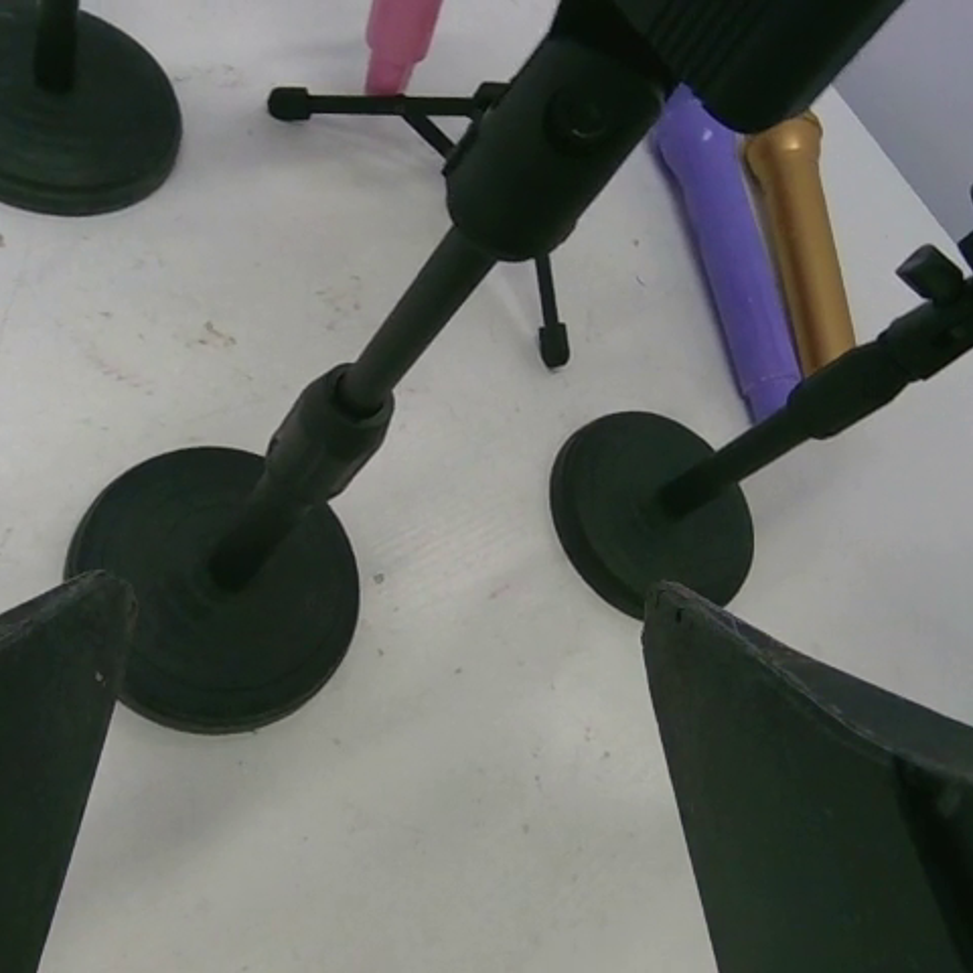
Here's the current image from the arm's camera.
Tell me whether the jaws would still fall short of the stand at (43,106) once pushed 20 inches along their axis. No
